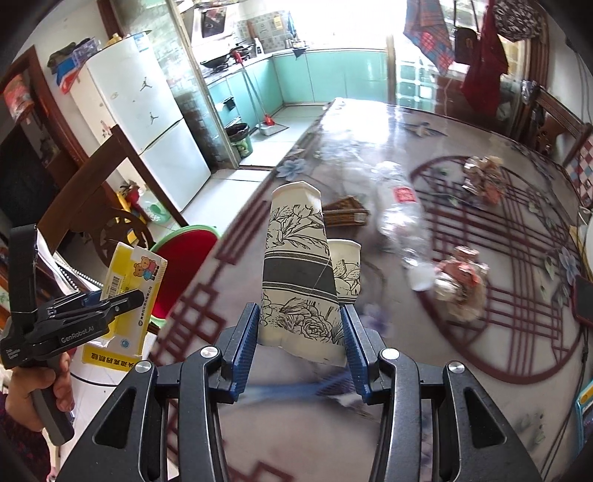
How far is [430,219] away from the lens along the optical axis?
286 millimetres

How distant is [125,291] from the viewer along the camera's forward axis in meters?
0.189

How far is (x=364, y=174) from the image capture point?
0.363 meters

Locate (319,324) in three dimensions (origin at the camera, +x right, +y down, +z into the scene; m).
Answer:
(0.009, 0.032, 0.093)

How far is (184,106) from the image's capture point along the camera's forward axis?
1.420 meters

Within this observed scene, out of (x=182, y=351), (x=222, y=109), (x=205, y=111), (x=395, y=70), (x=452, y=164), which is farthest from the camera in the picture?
(x=222, y=109)

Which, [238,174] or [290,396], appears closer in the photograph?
[290,396]

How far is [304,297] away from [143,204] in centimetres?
189.0

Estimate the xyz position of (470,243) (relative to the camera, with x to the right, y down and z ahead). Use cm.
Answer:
(24.0, -1.0, 25.2)

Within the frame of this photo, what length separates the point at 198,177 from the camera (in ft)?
5.615

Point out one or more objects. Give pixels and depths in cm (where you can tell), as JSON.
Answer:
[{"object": "flattened brown wrapper", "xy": [345, 213], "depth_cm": 28.2}, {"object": "printed paper cup", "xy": [297, 267], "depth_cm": 9.9}, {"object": "clear plastic bottle", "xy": [400, 211]}]

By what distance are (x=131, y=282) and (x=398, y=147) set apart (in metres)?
0.495

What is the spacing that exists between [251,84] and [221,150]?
30.07 inches

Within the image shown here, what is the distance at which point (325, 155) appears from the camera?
0.413 meters

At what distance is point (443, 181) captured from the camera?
12.75 inches

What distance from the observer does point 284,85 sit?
2259 millimetres

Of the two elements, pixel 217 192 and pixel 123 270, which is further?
pixel 217 192

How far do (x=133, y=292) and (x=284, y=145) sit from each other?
1952 millimetres
